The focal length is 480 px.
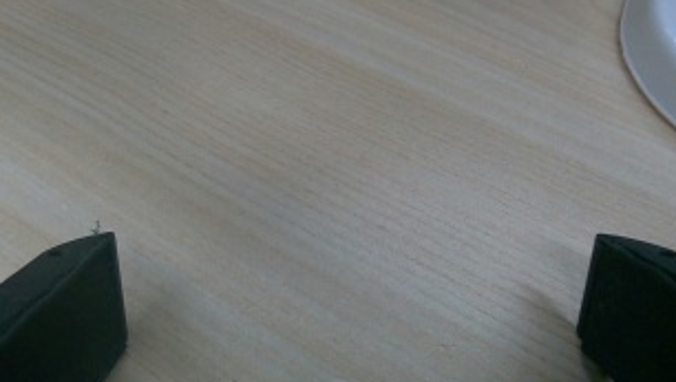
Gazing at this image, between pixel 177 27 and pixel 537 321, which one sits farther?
pixel 177 27

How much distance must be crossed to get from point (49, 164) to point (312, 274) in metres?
0.069

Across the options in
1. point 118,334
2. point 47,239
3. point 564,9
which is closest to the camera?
point 118,334

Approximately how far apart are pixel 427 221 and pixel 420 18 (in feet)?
0.217

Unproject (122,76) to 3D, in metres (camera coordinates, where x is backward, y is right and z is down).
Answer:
(-0.127, -0.058, -0.031)

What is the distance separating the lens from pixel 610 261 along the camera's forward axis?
0.078 meters

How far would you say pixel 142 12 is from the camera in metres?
0.139

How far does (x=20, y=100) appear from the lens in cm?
12.1

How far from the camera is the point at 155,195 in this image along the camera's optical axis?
10.9cm

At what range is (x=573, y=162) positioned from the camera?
12.0cm

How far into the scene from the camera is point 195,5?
142mm

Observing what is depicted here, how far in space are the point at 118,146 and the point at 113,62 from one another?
29 mm

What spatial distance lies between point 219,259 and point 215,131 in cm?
3.5

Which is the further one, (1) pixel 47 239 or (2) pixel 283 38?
(2) pixel 283 38

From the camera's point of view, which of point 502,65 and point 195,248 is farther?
point 502,65

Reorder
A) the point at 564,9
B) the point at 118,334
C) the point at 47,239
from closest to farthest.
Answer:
1. the point at 118,334
2. the point at 47,239
3. the point at 564,9

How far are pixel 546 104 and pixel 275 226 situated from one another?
7.8 cm

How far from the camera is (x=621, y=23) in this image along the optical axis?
0.475 feet

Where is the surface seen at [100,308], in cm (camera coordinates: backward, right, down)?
(-7.2, -3.7, 1.8)

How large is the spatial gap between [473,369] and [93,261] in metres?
0.072

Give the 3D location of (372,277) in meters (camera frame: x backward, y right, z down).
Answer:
(-0.102, 0.007, 0.018)

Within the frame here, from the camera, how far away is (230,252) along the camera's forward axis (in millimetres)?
103

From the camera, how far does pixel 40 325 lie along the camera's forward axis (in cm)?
5.8
